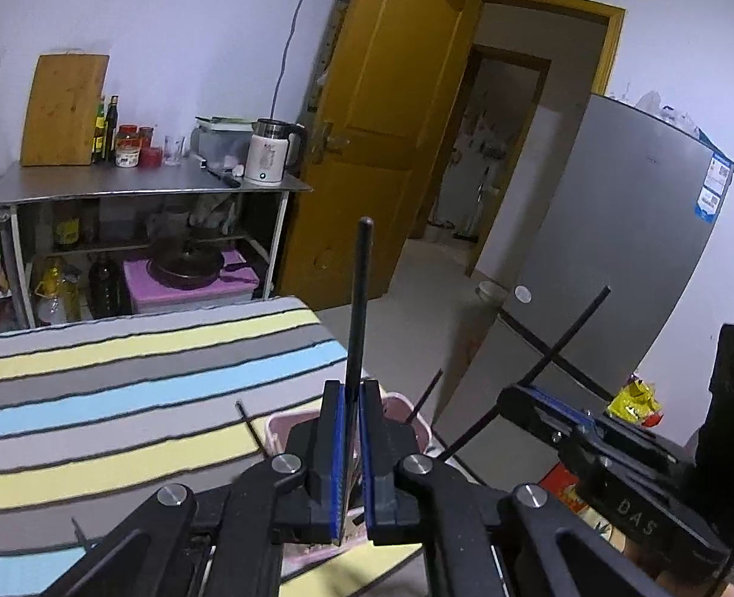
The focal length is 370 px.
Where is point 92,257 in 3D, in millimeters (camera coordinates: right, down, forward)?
(-1172, -172, 1255)

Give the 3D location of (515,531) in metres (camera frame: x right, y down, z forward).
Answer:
(0.031, 0.048, 0.060)

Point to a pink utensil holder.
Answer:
(401, 412)

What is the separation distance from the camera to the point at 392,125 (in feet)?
5.296

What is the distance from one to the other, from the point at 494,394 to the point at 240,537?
129.6 cm

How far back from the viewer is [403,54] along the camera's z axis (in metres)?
1.400

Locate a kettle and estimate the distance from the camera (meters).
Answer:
(272, 152), 1.204 meters

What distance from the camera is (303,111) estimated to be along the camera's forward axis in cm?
166.6

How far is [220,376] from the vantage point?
1.621ft

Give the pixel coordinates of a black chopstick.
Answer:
[362, 296]

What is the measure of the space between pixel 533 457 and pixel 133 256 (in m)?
1.760

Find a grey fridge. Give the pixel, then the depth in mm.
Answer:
(617,248), 856 mm

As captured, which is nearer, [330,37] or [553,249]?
[553,249]

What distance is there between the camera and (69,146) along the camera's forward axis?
3.152ft

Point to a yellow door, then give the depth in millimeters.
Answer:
[389,116], 1570 millimeters

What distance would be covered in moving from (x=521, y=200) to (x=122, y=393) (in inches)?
115.63

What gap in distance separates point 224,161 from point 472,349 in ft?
5.491

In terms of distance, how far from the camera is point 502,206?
2.865m

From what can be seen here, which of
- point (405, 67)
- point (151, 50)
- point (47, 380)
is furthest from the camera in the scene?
point (405, 67)

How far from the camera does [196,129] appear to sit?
1.335m

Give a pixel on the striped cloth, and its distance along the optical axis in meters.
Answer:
(59,416), 0.324 meters

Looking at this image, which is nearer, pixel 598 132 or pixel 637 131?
pixel 637 131

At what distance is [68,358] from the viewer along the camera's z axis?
0.403 metres
